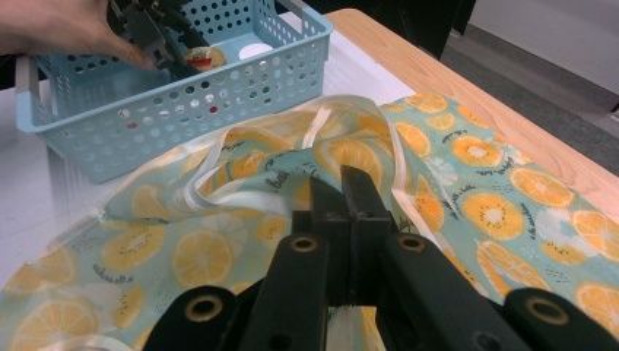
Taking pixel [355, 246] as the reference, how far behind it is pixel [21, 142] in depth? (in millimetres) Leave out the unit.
270
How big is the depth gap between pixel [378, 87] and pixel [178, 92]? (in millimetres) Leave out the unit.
116
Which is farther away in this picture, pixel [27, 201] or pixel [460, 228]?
pixel [27, 201]
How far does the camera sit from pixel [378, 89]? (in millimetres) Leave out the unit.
393
